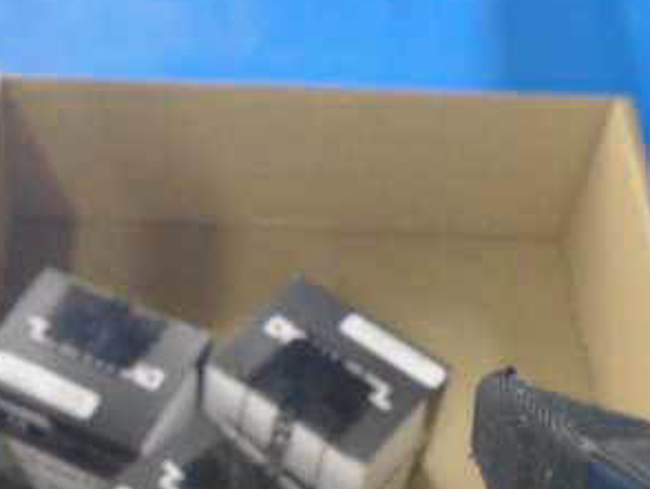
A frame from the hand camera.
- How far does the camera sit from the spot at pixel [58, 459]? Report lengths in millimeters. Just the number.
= 425
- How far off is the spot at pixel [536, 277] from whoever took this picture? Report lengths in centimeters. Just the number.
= 53.7
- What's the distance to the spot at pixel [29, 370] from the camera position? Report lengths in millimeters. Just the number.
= 416
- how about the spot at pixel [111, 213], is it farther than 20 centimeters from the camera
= yes
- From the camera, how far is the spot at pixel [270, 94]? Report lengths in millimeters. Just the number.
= 491
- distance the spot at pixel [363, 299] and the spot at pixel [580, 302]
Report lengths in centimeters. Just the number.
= 7.8
